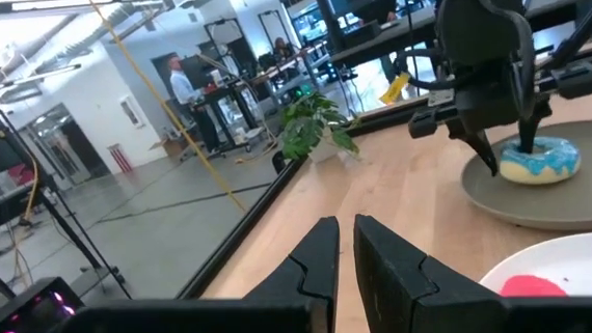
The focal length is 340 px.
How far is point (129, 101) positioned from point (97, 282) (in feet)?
10.13

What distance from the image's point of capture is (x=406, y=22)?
1090mm

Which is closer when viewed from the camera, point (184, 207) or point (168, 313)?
point (168, 313)

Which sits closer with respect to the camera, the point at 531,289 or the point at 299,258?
the point at 299,258

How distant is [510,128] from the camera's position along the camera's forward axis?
0.50 metres

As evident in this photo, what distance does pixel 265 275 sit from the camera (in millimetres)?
438

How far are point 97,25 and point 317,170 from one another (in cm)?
514.3

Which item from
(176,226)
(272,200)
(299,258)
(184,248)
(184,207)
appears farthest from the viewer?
(184,207)

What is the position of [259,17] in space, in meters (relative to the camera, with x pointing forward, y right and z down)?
(4.682, -0.508, -2.080)

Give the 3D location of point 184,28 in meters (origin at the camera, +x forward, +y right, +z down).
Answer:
(4.758, -1.559, -1.936)

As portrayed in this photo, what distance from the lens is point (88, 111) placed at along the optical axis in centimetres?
467.7

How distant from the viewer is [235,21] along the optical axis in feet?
15.39

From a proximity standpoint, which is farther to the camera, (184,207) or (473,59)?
(184,207)

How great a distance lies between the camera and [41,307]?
192.5 cm

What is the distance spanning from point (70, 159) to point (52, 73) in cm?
113.3

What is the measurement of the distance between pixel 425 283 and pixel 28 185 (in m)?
2.75

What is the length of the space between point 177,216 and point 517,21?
11.039ft

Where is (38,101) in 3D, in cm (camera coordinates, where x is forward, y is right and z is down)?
(441.1, -328.3, -83.8)

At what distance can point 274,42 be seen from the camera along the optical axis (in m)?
4.69

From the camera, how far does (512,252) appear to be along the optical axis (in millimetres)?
293

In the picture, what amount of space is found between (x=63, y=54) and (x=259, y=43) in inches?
99.98

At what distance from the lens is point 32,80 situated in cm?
436.9

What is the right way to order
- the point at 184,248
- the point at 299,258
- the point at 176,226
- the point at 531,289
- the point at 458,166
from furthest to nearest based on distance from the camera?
the point at 176,226 > the point at 184,248 > the point at 458,166 > the point at 531,289 > the point at 299,258
